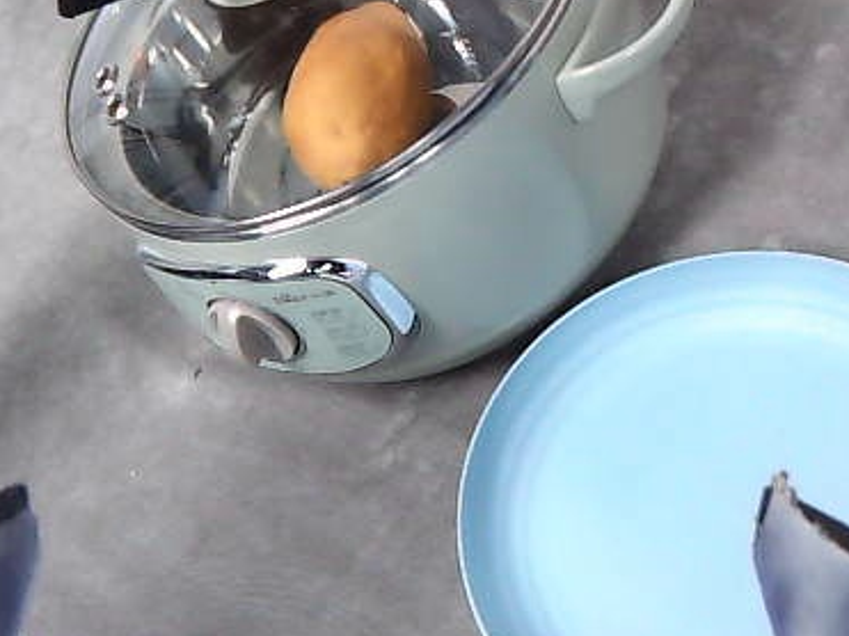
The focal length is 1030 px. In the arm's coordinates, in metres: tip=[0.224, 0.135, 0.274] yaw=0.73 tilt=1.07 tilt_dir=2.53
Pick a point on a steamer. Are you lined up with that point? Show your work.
Steamer: at (406, 275)
Spot straight below the gripper: below the image
Gap right in the image ≈ -0.063 m
Gap up in the image ≈ 0.187 m
Image right, in the arm's axes = (cos(yaw), sin(yaw)) = (cos(0.73), sin(0.73)) = (0.745, 0.667)
Image up, in the arm's axes = (-sin(yaw), cos(yaw)) = (-0.667, 0.745)
Move = gap right × image right + gap up × image up = -0.063 × (0.745, 0.667) + 0.187 × (-0.667, 0.745) = (-0.172, 0.097) m
Goal = tip + move = (0.224, 0.135) + (-0.172, 0.097) = (0.052, 0.232) m
Distance to move = √((-0.172)² + 0.097²) = 0.197 m
Lined up (within 0.02 m)? 0.197 ≥ 0.02, so no
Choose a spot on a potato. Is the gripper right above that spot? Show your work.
Potato: at (358, 92)
Spot straight below the gripper: below the image
Gap right in the image ≈ -0.078 m
Gap up in the image ≈ 0.278 m
Image right, in the arm's axes = (cos(yaw), sin(yaw)) = (cos(0.73), sin(0.73)) = (0.745, 0.667)
Image up, in the arm's axes = (-sin(yaw), cos(yaw)) = (-0.667, 0.745)
Move = gap right × image right + gap up × image up = -0.078 × (0.745, 0.667) + 0.278 × (-0.667, 0.745) = (-0.244, 0.155) m
Goal = tip + move = (0.224, 0.135) + (-0.244, 0.155) = (-0.020, 0.290) m
Distance to move = √((-0.244)² + 0.155²) = 0.289 m
Lined up (within 0.02 m)? 0.289 ≥ 0.02, so no
